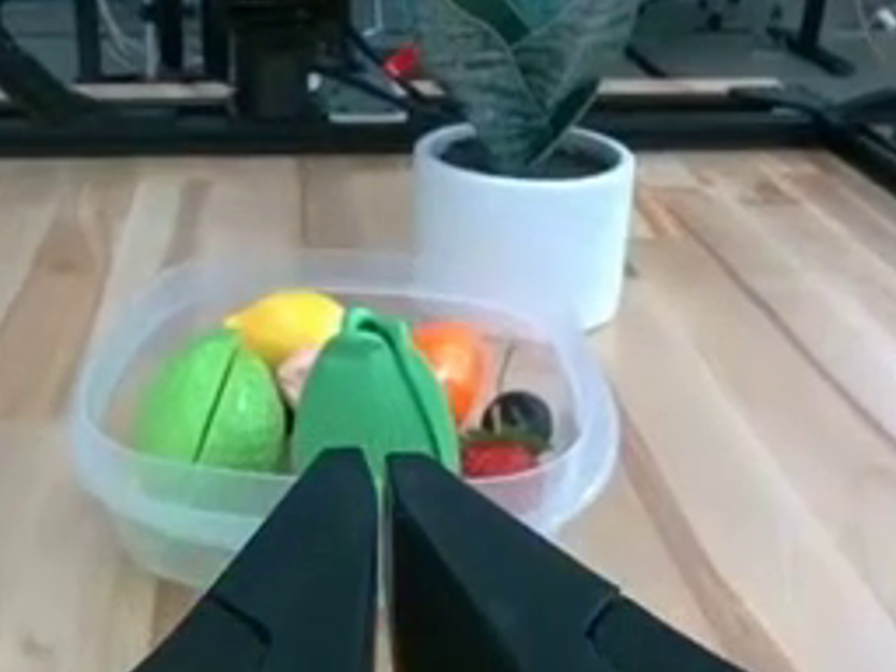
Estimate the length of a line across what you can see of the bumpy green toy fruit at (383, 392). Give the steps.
Physical span ≈ 3.8 cm
Endpoints: (302, 392), (442, 392)
Apparent span = 442 − 302 = 140 px
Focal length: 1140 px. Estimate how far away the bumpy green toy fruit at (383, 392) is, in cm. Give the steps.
Depth = focal length × physical span / apparent span = 1140 × 3.8 / 140 = 30.9 cm
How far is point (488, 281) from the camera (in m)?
0.49
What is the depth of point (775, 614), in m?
0.34
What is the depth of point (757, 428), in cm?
43.1
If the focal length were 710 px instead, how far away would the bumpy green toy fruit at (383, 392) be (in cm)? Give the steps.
Depth = focal length × physical span / apparent span = 710 × 3.8 / 140 = 19.3 cm
